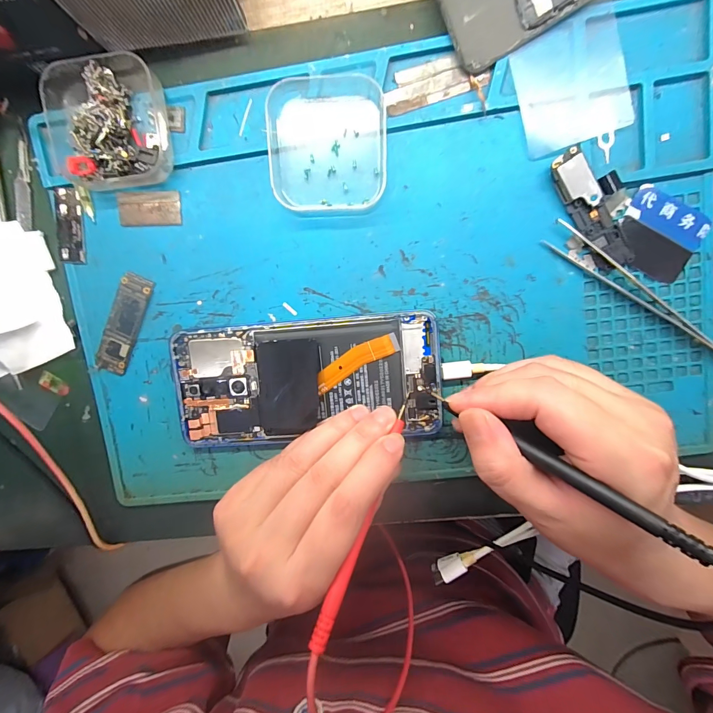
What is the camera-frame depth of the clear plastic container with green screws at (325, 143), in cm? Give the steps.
Edge pixels: (328, 74), (327, 213)
Actual span across the line of sight ≈ 7.8 cm
Span in pixels = sqrt((328 - 327)^2 + (213 - 74)^2) = 139 px
Focal length ≈ 360 px
Distance = focal length * actual span / span in pixels = 360 * 7.8 / 139 = 20.2 cm
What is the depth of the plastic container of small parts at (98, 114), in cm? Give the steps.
Edge pixels: (106, 53), (106, 191)
Actual span across the line of sight ≈ 7.7 cm
Span in pixels = 191 - 53 = 138 px
Distance = focal length * actual span / span in pixels = 360 * 7.7 / 138 = 20.1 cm
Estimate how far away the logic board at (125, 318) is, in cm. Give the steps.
Edge pixels: (139, 275), (107, 371)
Actual span across the line of sight ≈ 6.4 cm
Span in pixels = sqrt((139 - 107)^2 + (371 - 275)^2) = 101 px
Distance = focal length * actual span / span in pixels = 360 * 6.4 / 101 = 22.8 cm
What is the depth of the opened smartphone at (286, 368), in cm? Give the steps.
Edge pixels: (176, 388), (441, 367)
Actual span across the line of sight ≈ 16.2 cm
Span in pixels = sqrt((441 - 176)^2 + (388 - 367)^2) = 266 px
Distance = focal length * actual span / span in pixels = 360 * 16.2 / 266 = 21.9 cm
